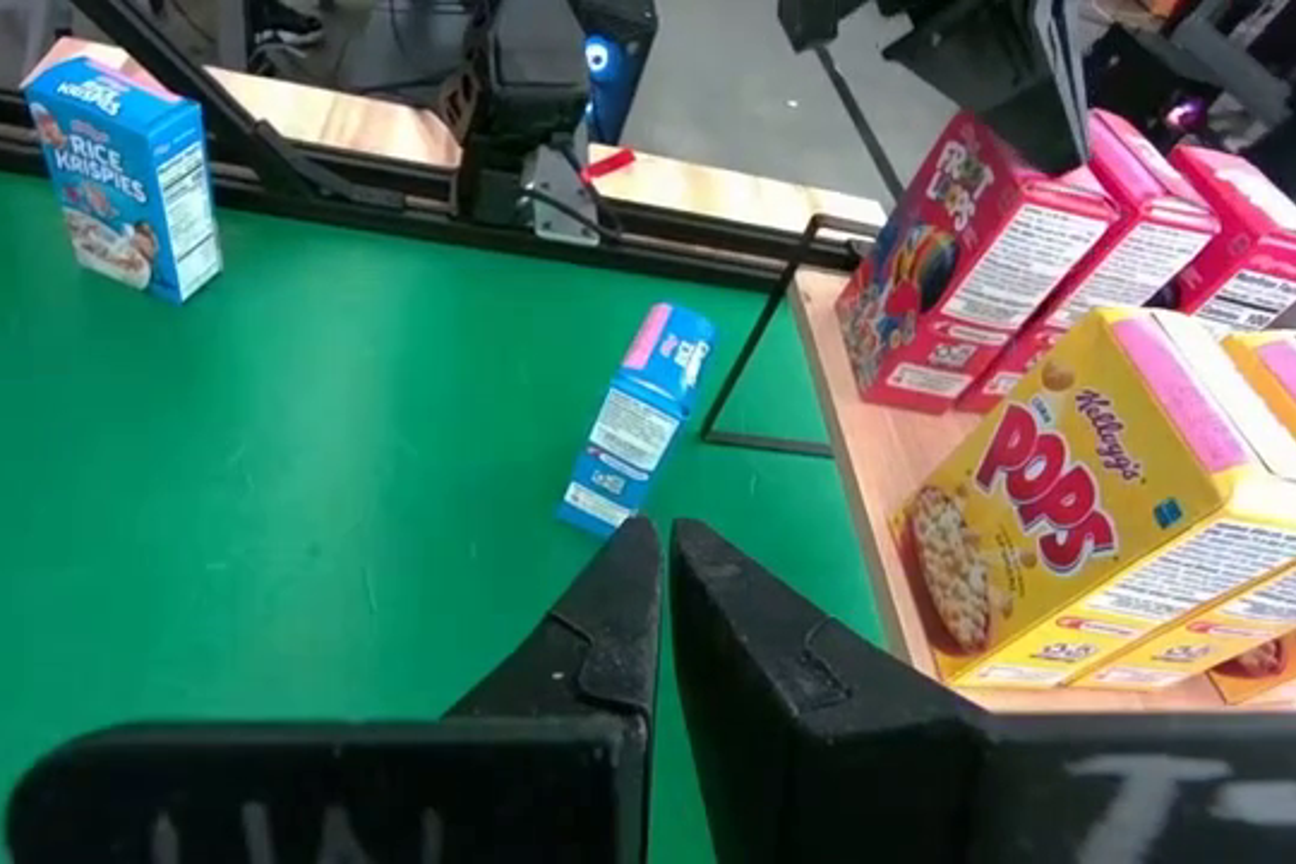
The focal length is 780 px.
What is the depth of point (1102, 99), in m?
2.788
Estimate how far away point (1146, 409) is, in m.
0.214
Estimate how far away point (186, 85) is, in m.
0.489
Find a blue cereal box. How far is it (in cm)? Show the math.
Location: (121, 130)
Endpoints: (100, 62), (174, 301)
Apparent span = √((174 - 100)² + (301 - 62)²) = 250 px
Real span ≈ 13.4 cm
Distance = focal length · real span / apparent span = 780 · 13.4 / 250 = 41.8 cm
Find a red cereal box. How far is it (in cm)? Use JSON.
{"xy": [1273, 255], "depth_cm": 31.0}
